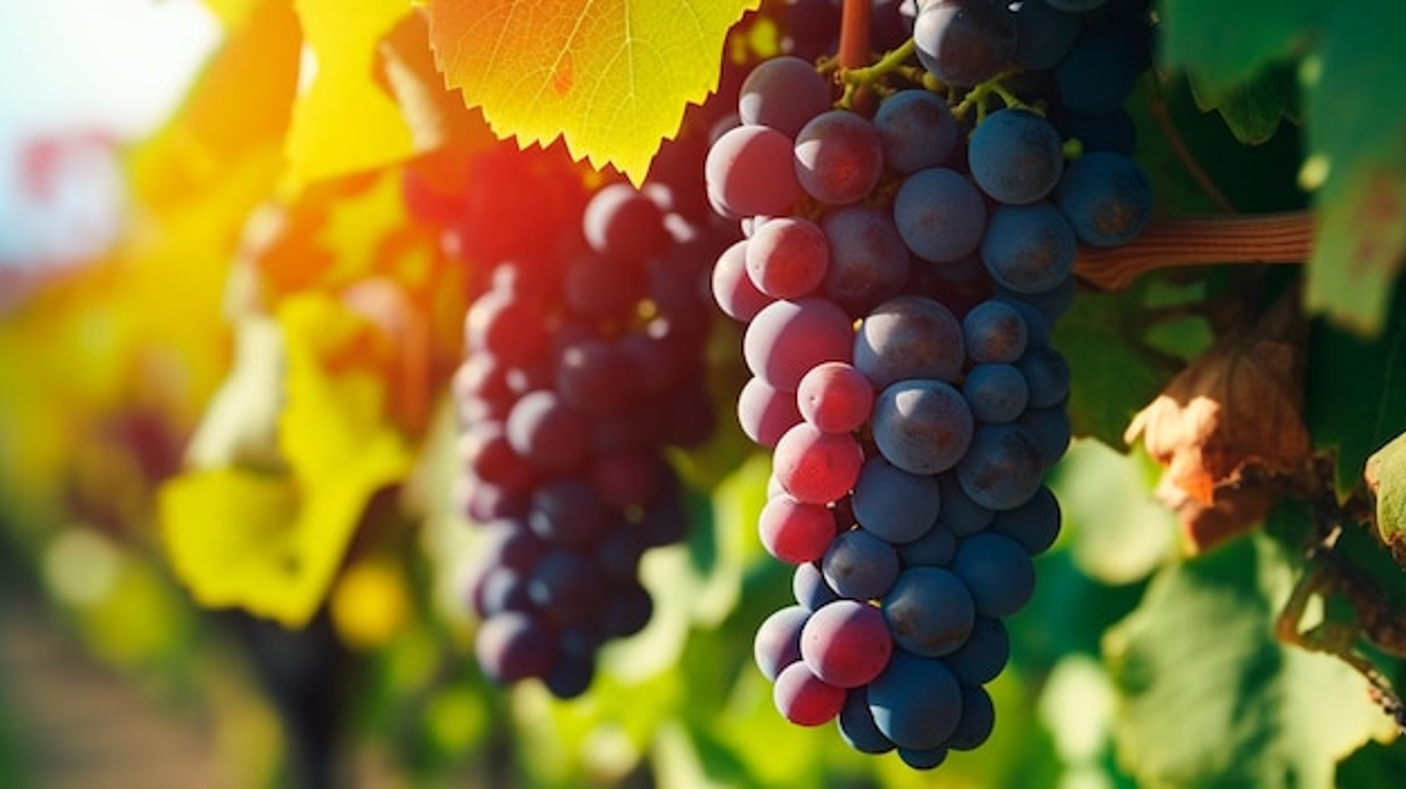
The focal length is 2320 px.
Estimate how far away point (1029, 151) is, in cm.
39.0
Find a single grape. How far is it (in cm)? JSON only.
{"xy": [863, 257], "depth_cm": 39.5}
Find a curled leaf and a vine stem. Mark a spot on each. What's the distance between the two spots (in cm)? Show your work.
Curled leaf: at (1231, 425), depth ≈ 42.7 cm
Vine stem: at (1200, 246), depth ≈ 42.1 cm
Difference across the image ≈ 3.3 cm
Depth difference = 42.7 - 42.1 = 0.6 cm
Distance = sqrt(difference across the image^2 + depth difference^2) = sqrt(3.3^2 + 0.6^2) = 3.4 cm
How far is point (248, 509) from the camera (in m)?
0.70
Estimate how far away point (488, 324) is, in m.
0.53
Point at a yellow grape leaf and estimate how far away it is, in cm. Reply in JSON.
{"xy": [304, 502], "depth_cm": 70.1}
